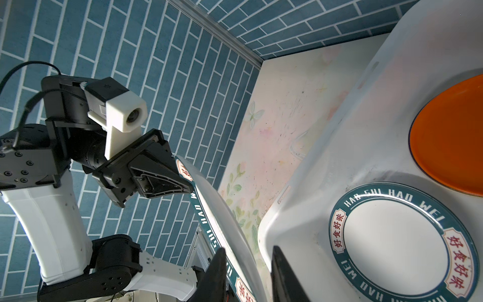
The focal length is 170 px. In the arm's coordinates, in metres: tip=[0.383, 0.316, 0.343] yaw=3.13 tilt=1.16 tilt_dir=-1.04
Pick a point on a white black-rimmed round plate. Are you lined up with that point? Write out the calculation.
White black-rimmed round plate: pixel (405, 252)
Where the gripper would land if lowered straight down: (392, 246)
Offset right in the picture ≈ 0.015 m
Offset up in the picture ≈ -0.009 m
Picture right, in the arm's axes = (cos(yaw), sin(yaw)) = (cos(3.13), sin(3.13)) = (-1.000, 0.012)
Picture up, in the arm's axes = (-sin(yaw), cos(yaw)) = (-0.012, -1.000)
Move = offset right · picture right + offset up · picture up = 0.015 · (-1.000, 0.012) + (-0.009) · (-0.012, -1.000) = (-0.015, 0.009) m
Target = tip + move = (0.383, 0.316) + (-0.015, 0.009) = (0.368, 0.325) m
Length of the move = √((-0.015)² + 0.009²) = 0.017 m
Lined up (within 0.02 m)? 0.017 < 0.02, so yes
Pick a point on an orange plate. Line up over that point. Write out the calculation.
Orange plate: pixel (446, 129)
Where the gripper would land if lowered straight down: (392, 246)
Offset right in the picture ≈ 0.115 m
Offset up in the picture ≈ 0.146 m
Picture right, in the arm's axes = (cos(yaw), sin(yaw)) = (cos(3.13), sin(3.13)) = (-1.000, 0.012)
Picture up, in the arm's axes = (-sin(yaw), cos(yaw)) = (-0.012, -1.000)
Move = offset right · picture right + offset up · picture up = 0.115 · (-1.000, 0.012) + 0.146 · (-0.012, -1.000) = (-0.117, -0.145) m
Target = tip + move = (0.383, 0.316) + (-0.117, -0.145) = (0.266, 0.171) m
Length of the move = √((-0.117)² + (-0.145)²) = 0.186 m
Lined up to begin with (within 0.02 m)? 0.186 ≥ 0.02, so no
